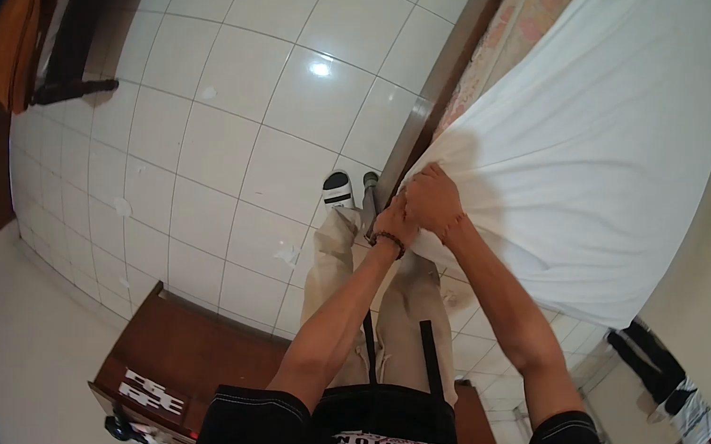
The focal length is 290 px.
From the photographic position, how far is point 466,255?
37.8 cm

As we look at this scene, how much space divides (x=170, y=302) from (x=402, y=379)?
51.15 inches

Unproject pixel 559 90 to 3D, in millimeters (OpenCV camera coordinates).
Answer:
(365, -248, 398)

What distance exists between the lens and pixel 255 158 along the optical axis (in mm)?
986

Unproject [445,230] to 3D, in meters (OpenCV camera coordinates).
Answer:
(0.127, 0.012, 0.400)

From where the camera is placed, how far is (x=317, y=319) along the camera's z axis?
360 mm

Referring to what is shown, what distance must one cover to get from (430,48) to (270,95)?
21.36 inches

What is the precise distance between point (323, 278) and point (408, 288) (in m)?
0.235

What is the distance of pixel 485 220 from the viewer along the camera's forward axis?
0.487m

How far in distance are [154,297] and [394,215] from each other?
1375 millimetres

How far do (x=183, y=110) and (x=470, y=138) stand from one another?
39.21 inches

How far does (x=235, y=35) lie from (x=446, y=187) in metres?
0.917

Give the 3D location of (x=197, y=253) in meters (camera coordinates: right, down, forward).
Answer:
(-0.713, 0.136, 1.168)

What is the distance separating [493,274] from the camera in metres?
0.345

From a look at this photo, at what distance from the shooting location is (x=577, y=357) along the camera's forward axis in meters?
1.563

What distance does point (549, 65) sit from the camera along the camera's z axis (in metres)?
0.377

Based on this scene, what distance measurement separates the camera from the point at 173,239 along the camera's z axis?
113.6cm

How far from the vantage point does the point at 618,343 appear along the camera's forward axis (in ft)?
4.913
